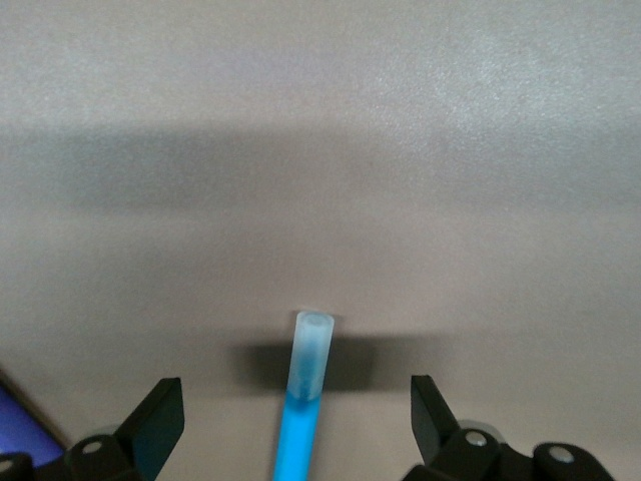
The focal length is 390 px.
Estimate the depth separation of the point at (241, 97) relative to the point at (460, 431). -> 3.2 cm
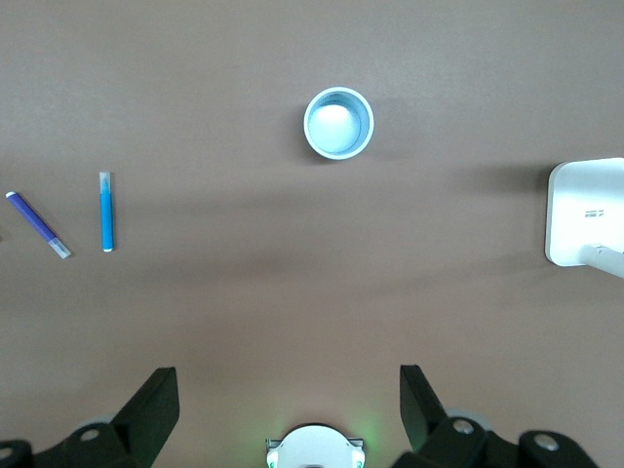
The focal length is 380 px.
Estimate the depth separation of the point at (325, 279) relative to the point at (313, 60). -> 8.6 cm
